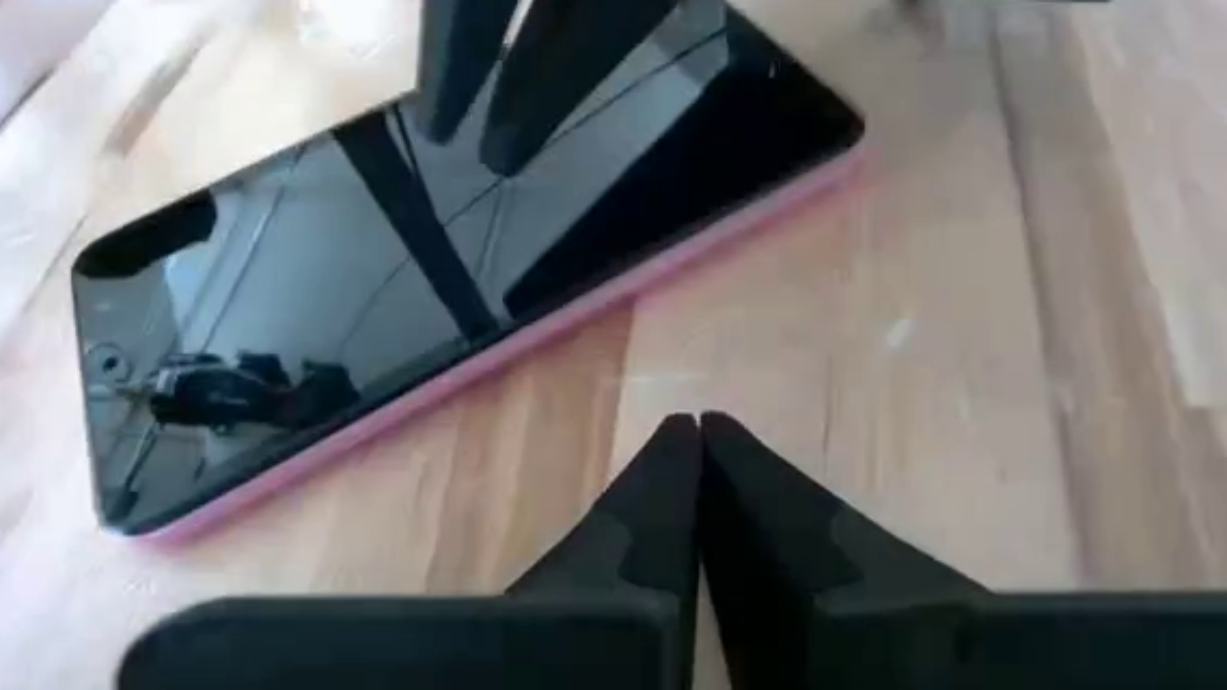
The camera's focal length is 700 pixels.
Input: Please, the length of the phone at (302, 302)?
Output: Approximately 5.9 inches.
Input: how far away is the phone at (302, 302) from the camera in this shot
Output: Estimated at 5.1 inches.
